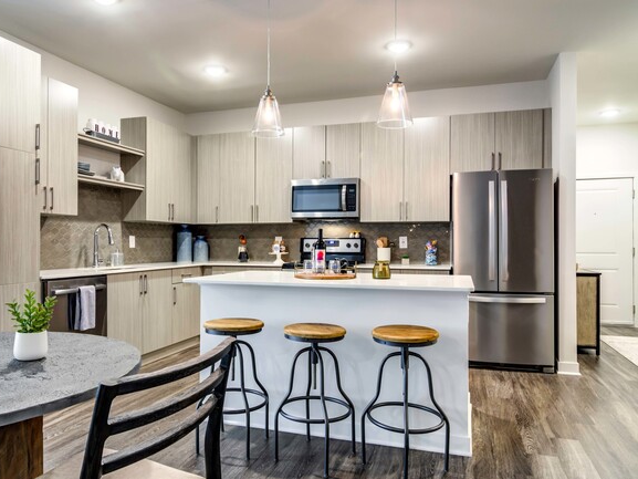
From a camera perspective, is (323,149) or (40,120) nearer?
(40,120)

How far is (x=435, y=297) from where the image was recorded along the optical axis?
8.45ft

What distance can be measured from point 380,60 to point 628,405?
3.30m

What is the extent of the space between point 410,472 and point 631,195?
5.76 metres

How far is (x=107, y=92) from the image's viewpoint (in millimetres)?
4545

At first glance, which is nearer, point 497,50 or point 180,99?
point 497,50

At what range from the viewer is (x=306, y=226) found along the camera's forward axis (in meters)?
5.41

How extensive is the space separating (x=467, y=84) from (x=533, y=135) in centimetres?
88

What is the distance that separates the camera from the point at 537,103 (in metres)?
4.74

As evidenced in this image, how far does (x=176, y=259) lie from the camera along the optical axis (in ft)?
18.2

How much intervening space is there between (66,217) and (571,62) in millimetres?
4610

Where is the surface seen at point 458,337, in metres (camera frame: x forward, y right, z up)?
(2.53, 0.76, -0.54)

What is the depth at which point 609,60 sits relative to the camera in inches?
165

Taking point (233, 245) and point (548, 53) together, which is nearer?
point (548, 53)

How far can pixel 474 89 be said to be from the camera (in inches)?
192

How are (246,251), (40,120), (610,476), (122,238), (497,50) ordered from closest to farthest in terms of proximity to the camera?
(610,476) → (40,120) → (497,50) → (122,238) → (246,251)

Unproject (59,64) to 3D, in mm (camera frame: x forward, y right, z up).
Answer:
(3970, -2285, 1535)

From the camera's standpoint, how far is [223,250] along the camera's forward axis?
18.7ft

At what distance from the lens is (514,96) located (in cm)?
477

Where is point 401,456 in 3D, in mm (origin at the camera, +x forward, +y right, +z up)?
(2454, 440, -1155)

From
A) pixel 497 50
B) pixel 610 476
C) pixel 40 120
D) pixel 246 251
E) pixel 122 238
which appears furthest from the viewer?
pixel 246 251

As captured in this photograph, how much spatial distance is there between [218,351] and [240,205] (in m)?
4.29

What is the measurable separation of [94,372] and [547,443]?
250 cm
